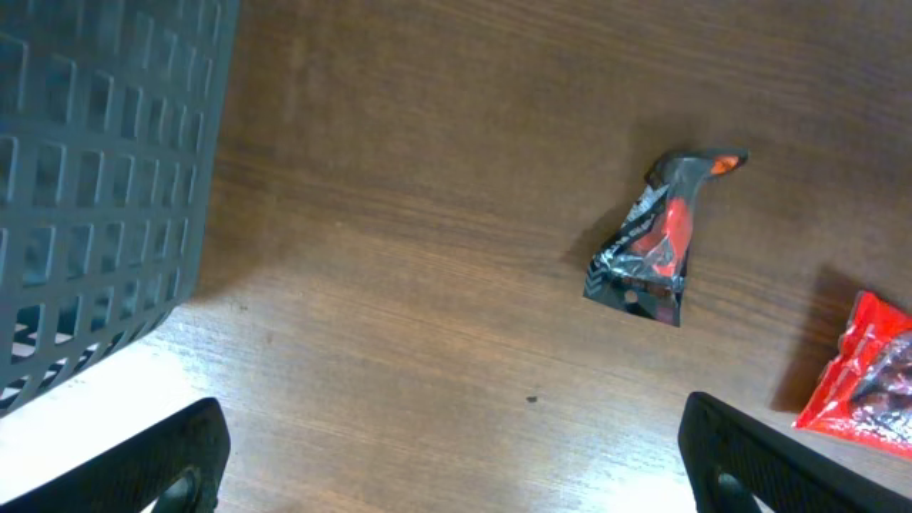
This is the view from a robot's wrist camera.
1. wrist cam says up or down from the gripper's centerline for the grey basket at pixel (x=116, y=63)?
Up.
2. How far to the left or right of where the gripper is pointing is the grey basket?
16.8 centimetres to the left.
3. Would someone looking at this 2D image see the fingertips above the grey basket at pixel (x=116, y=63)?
No.
